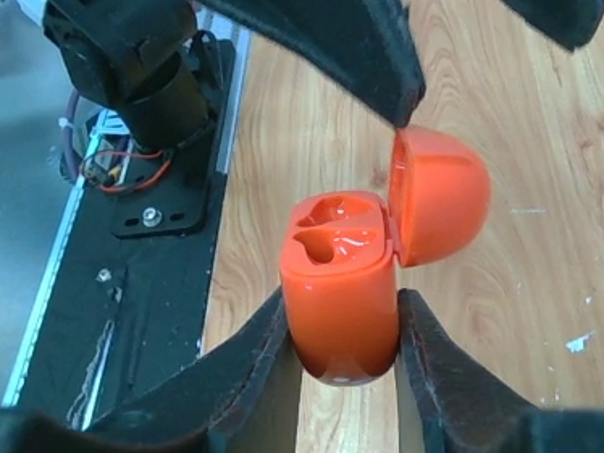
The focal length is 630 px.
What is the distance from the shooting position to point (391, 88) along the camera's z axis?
11.6 cm

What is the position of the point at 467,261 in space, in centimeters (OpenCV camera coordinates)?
(10.3, 2.2, 38.2)

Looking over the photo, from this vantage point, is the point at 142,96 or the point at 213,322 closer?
the point at 213,322

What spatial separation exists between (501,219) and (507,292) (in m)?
0.052

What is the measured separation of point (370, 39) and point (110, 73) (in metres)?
0.327

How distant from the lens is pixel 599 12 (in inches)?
5.22

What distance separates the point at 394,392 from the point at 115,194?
27.0cm

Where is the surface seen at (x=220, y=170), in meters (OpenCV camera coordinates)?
(-0.060, -0.042, 0.485)

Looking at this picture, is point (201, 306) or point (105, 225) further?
point (105, 225)

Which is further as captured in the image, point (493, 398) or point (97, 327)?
point (97, 327)

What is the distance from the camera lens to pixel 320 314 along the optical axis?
0.106 meters

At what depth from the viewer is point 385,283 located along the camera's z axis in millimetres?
107

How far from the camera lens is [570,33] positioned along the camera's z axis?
13.7 cm

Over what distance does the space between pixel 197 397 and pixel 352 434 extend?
10.91 inches

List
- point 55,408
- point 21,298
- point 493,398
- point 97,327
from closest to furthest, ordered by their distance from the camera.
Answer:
point 493,398, point 55,408, point 97,327, point 21,298

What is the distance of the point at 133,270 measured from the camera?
1.482 feet

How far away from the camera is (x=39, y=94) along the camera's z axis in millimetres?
604

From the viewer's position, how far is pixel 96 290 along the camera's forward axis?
0.450 metres

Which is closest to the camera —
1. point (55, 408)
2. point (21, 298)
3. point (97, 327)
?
point (55, 408)

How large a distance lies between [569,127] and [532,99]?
0.037 meters

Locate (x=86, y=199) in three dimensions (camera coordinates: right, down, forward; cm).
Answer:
(-16.4, -2.1, 50.5)

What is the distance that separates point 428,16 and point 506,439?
1.724 ft

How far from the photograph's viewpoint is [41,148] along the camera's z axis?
1.828ft
